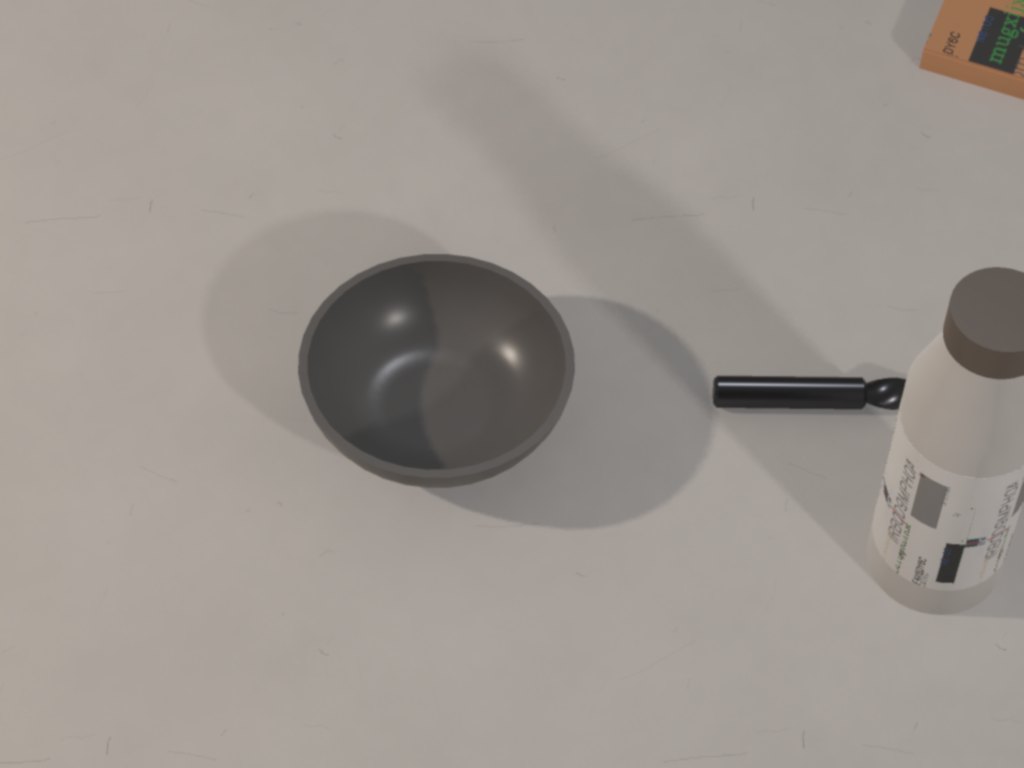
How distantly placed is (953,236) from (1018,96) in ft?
0.24

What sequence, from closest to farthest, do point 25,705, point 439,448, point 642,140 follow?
1. point 25,705
2. point 439,448
3. point 642,140

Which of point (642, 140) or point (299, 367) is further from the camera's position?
point (642, 140)

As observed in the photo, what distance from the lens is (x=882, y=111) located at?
953 millimetres

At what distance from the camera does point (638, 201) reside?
0.93 meters

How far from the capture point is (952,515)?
2.571ft

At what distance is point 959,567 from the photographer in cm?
80.7

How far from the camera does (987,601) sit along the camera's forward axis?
0.83 meters

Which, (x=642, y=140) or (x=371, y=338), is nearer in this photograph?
(x=371, y=338)

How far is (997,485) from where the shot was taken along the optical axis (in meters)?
0.77

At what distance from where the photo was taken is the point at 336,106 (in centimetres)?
95.0

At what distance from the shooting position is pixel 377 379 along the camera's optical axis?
0.88 m

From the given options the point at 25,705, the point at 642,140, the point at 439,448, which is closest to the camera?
the point at 25,705

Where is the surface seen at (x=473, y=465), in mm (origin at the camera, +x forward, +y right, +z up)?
(852, -13, -26)

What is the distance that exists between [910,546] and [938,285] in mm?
134

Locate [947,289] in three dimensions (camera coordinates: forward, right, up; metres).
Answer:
(0.906, 0.151, 0.033)

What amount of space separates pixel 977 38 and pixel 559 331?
0.712 ft

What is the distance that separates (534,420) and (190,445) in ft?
0.37

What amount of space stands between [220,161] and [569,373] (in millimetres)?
168

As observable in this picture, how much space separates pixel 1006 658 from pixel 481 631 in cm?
16.5

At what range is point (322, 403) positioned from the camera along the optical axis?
0.85 m

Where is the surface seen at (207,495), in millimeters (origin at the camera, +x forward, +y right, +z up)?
(851, -99, -36)
